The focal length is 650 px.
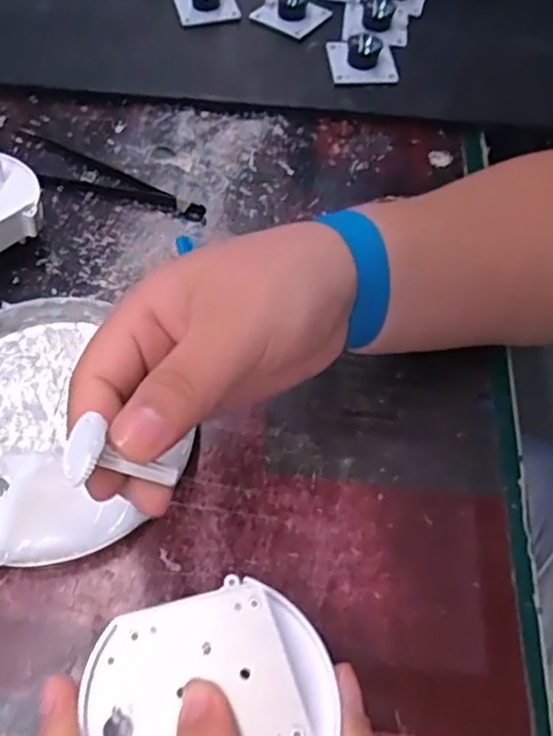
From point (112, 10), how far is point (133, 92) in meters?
0.099

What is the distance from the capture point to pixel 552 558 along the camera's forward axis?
44.5 centimetres

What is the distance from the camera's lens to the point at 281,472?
0.297 m

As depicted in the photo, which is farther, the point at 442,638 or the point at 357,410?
the point at 357,410

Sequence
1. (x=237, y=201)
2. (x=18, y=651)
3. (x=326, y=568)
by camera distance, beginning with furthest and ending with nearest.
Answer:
(x=237, y=201), (x=326, y=568), (x=18, y=651)

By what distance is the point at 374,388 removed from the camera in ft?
1.064

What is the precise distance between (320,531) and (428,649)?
61 mm

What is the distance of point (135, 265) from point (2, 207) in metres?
0.073

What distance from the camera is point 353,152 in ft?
1.329

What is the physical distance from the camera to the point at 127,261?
350 millimetres

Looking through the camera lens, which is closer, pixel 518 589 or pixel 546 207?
pixel 518 589

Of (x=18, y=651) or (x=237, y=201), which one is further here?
(x=237, y=201)

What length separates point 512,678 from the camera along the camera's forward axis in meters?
0.262

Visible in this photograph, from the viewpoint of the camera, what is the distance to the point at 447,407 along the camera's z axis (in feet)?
1.052

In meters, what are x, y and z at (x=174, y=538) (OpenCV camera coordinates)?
(-0.043, 0.072, 0.276)

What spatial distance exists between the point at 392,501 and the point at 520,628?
0.225ft

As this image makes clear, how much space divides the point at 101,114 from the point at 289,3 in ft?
0.531

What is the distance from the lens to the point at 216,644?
177mm

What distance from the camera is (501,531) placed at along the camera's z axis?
289mm

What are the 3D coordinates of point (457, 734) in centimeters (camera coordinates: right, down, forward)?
(6.6, 13.5, 24.9)

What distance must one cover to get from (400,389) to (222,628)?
0.173m

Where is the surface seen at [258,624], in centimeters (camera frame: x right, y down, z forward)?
(-0.5, 7.0, 18.2)

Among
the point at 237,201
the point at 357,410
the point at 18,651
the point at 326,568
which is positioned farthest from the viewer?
the point at 237,201
